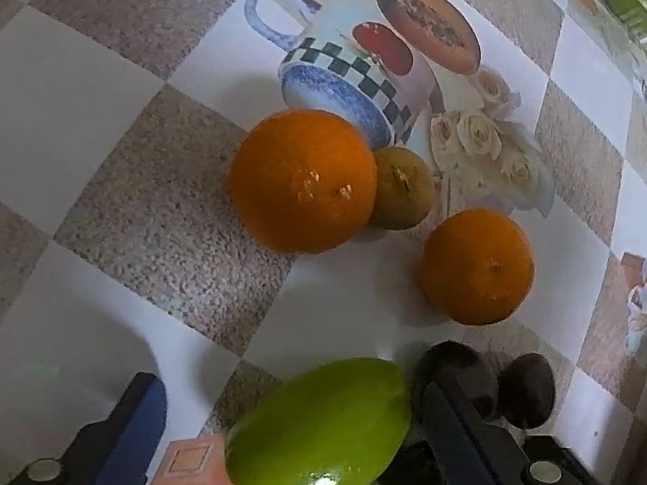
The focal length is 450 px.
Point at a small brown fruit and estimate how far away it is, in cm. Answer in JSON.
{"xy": [403, 202], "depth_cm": 12.9}
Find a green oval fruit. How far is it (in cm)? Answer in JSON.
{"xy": [330, 430], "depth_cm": 10.4}
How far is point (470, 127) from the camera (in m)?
0.163
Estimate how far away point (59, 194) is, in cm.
12.0
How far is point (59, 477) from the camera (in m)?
0.066
